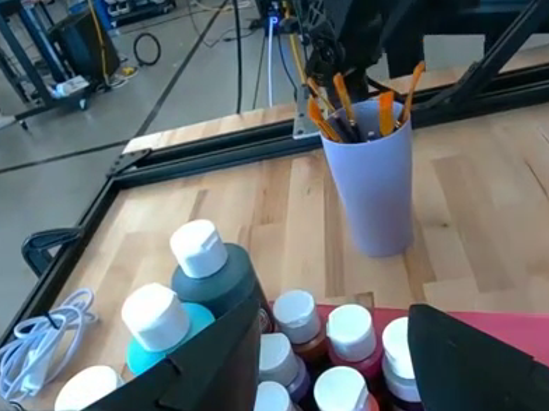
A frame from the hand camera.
### In the camera's image, would moving the bottles located at [332, 393] straight to the right head it toward the larger teal bottle located at [213, 274]?
No

### If the larger teal bottle located at [213, 274] were pushed straight toward the bottles located at [332, 393], which way would it move from the camera's view, left or right?
Right

### After turning the picture upside down, would the larger teal bottle located at [213, 274] end up nearer the top edge than the bottles located at [332, 393]?
No

